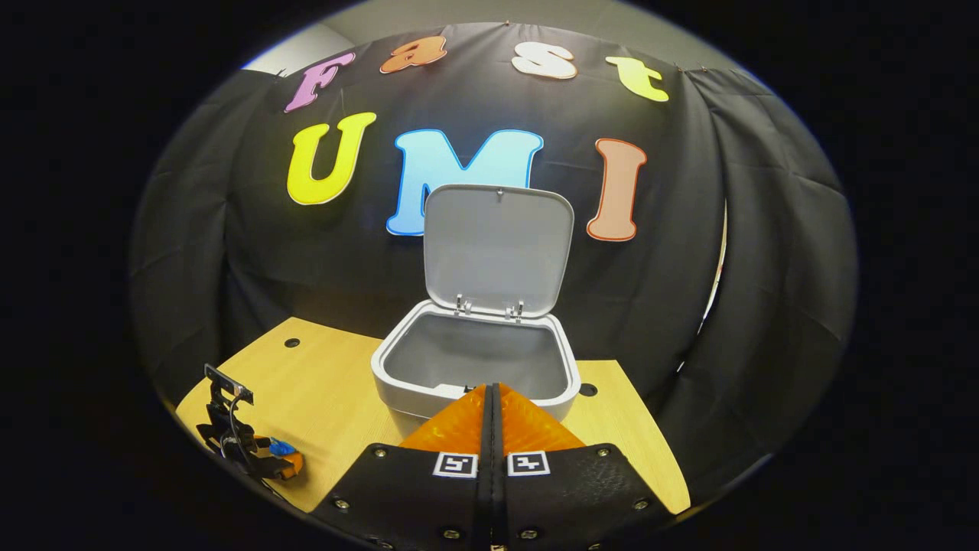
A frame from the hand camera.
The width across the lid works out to 19.1 centimetres.
